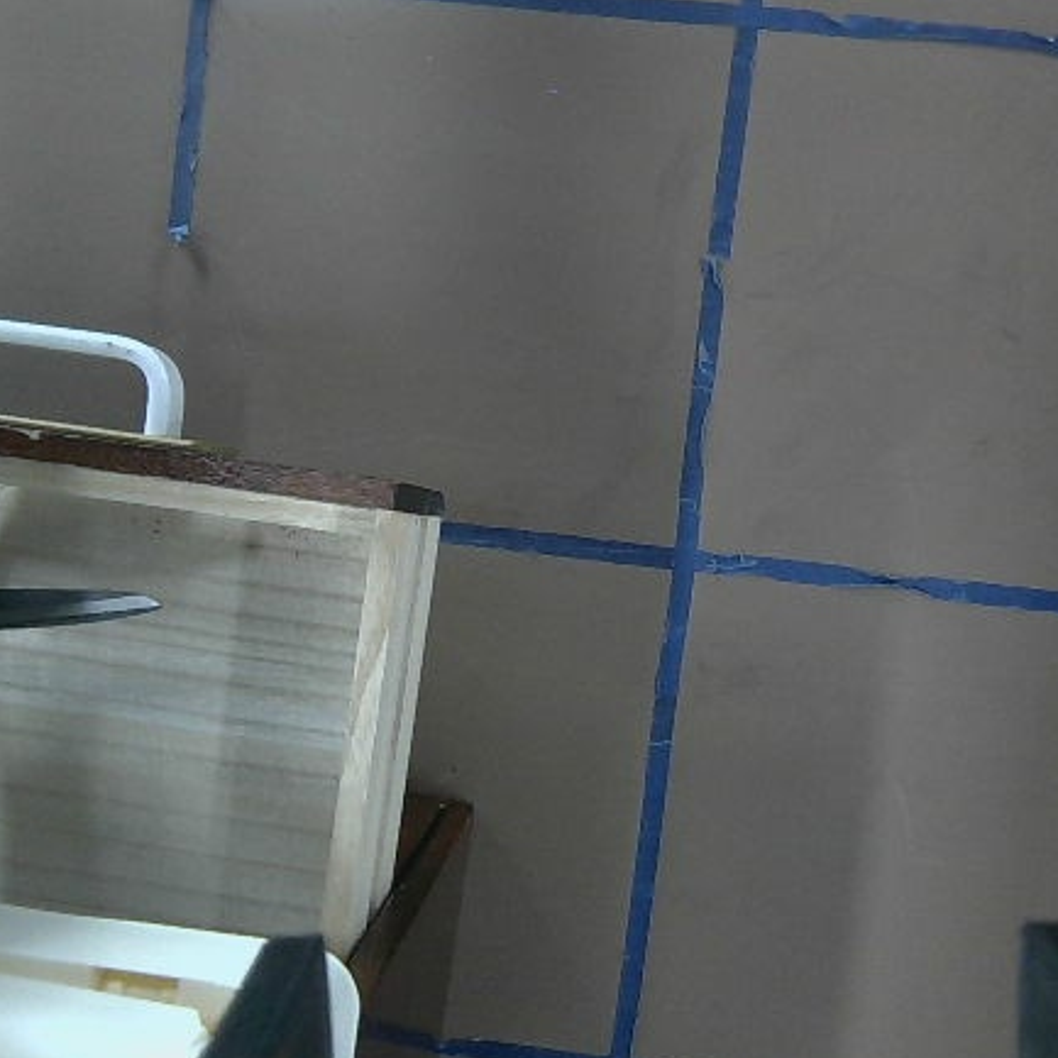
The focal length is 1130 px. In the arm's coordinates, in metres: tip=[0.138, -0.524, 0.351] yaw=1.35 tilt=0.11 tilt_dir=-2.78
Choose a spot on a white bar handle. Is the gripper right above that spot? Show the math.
White bar handle: at (167, 387)
Going straight down, the gripper lands at: (660, 672)
Offset right in the image: about -0.157 m
Offset up in the image: about 0.110 m
Image right, in the arm's axes = (cos(yaw), sin(yaw)) = (cos(1.35), sin(1.35)) = (0.219, 0.976)
Image up, in the arm's axes = (-sin(yaw), cos(yaw)) = (-0.976, 0.219)
Move = offset right * image right + offset up * image up = -0.157 * (0.219, 0.976) + 0.110 * (-0.976, 0.219) = (-0.142, -0.129) m
Goal = tip + move = (0.138, -0.524) + (-0.142, -0.129) = (-0.004, -0.653) m
Length of the move = sqrt((-0.142)^2 + (-0.129)^2) = 0.192 m
Lined up (within 0.02 m)? 0.192 >= 0.02, so no
